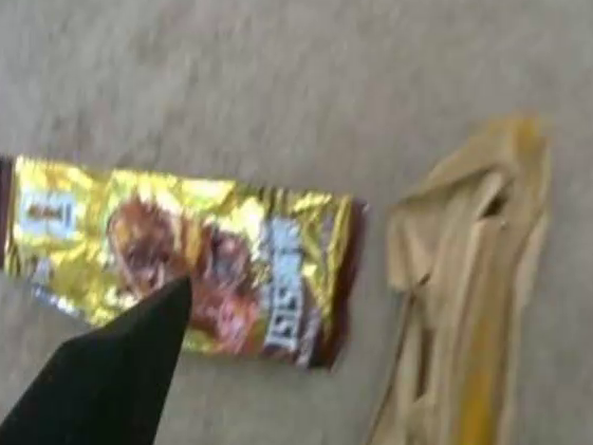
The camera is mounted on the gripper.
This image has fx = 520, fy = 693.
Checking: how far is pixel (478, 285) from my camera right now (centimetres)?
21.8 centimetres
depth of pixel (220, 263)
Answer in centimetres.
28.8 centimetres
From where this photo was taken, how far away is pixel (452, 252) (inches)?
8.8 inches
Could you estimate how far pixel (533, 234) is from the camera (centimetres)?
24.1 centimetres
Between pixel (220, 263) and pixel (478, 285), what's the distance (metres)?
0.138 metres
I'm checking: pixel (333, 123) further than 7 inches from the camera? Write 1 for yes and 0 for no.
1
